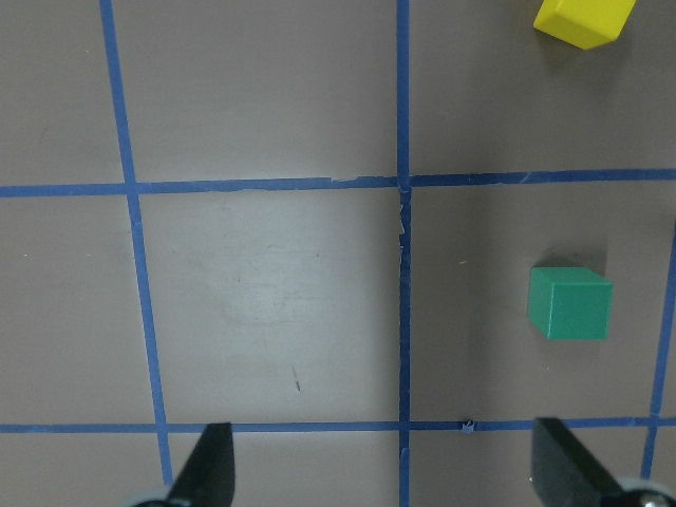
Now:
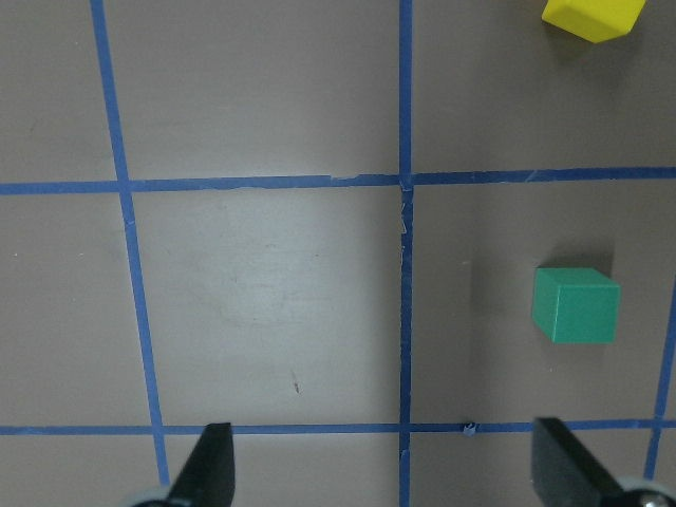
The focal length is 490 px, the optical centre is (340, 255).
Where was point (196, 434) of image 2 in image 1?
[198, 433]
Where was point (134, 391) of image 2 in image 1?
[139, 389]
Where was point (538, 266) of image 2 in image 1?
[533, 265]
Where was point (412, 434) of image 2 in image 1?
[411, 432]
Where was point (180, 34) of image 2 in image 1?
[186, 42]
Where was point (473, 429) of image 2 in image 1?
[472, 427]
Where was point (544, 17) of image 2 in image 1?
[536, 25]
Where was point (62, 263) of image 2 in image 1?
[70, 263]
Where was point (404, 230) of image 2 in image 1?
[402, 231]
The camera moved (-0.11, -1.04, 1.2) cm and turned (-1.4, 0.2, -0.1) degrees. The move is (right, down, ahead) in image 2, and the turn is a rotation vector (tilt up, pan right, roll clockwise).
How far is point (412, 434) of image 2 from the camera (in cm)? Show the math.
In image 1: (411, 432)
Lens distortion: small
Without the rotation = (411, 432) rotated by (1.4, -0.2, 0.1) degrees = (408, 419)
Shift in y = 419 - 434 = -15 px
Pixels from centre = 419 - 255 = 164 px
Depth = (focal length * move down - pixels from centre * move ahead) / shift = (490 * (-1.04) - 164 * 1.2) / (-15) = (-509.6 - 196.8) / (-15) = -706.4 / (-15) = 47.1 cm
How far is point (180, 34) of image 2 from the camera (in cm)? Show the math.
In image 1: (186, 42)
Lens distortion: small
Without the rotation = (186, 42) rotated by (1.4, -0.2, 0.1) degrees = (183, 27)
Shift in y = 27 - 34 = -7 px, too small to triangulate
Estimated depth: about 38.5 cm
